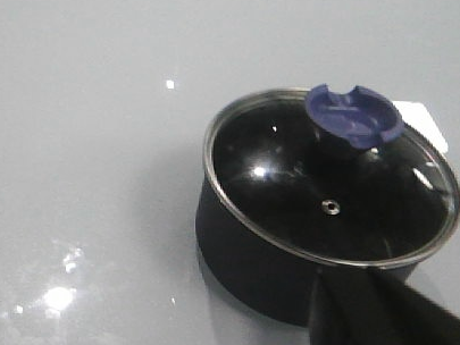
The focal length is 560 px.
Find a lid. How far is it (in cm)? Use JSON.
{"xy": [381, 205], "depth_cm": 35.5}
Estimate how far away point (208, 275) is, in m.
0.41
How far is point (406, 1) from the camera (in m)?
0.74
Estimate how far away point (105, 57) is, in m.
0.60
